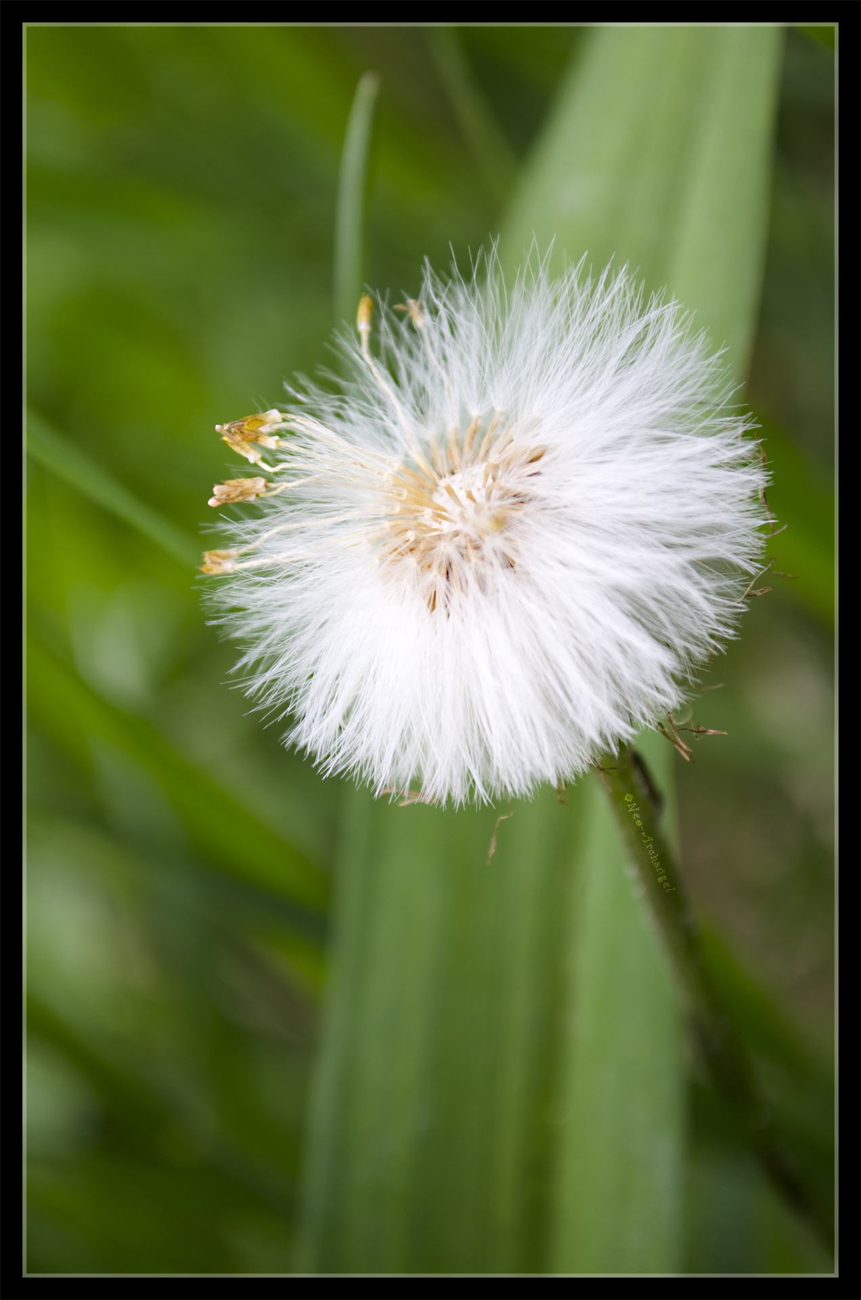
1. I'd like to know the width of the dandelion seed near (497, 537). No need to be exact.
4 cm
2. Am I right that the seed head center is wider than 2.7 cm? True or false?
false
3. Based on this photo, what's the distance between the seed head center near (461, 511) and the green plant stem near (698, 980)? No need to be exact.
4 cm
